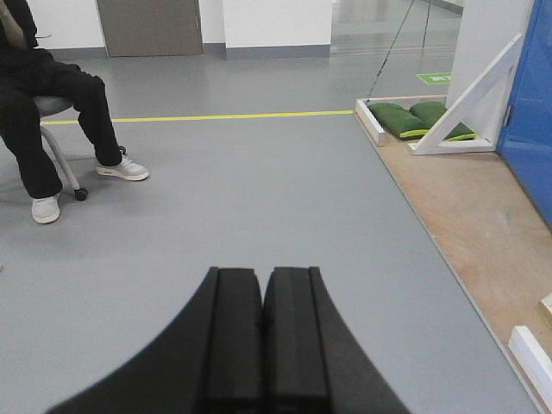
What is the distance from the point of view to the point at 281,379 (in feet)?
0.281

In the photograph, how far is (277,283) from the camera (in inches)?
4.57

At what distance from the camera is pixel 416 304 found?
4.264ft

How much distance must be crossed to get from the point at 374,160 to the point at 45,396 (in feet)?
5.414

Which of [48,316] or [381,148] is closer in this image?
[48,316]

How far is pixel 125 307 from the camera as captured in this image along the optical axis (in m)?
1.329

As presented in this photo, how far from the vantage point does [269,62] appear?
12.434ft

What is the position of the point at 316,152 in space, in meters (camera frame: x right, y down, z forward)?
(0.272, -0.188, 2.229)

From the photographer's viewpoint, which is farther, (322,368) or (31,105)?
(31,105)

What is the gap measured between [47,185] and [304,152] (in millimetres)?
1210

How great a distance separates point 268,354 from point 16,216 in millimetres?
2003

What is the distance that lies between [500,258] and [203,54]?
3.388 m

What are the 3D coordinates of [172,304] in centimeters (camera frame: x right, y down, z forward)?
(-29.0, 36.2, 133.2)

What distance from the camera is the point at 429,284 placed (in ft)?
4.504

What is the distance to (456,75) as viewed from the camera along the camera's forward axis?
2435 millimetres

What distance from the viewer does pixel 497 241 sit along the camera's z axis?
1.527m

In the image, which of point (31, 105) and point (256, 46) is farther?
point (256, 46)

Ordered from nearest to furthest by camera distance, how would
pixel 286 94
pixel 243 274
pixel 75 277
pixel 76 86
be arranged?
pixel 243 274, pixel 75 277, pixel 76 86, pixel 286 94

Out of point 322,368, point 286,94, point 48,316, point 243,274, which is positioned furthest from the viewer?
point 286,94

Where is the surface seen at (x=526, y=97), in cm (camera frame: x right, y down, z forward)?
(113.2, -39.5, 185.5)

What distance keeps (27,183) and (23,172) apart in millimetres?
54

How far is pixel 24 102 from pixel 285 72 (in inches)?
91.52

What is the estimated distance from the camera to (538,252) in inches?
57.70
